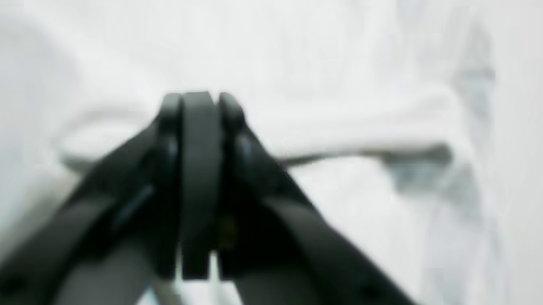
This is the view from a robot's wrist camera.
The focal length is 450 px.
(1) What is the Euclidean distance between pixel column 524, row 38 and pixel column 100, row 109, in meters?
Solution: The distance is about 0.331 meters.
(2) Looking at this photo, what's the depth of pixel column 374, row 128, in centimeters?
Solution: I'd estimate 24.8 centimeters.
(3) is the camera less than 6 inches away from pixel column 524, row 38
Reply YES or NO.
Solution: NO
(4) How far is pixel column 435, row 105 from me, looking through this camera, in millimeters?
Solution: 285 millimeters or so.
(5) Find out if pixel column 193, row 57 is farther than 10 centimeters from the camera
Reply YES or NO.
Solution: YES
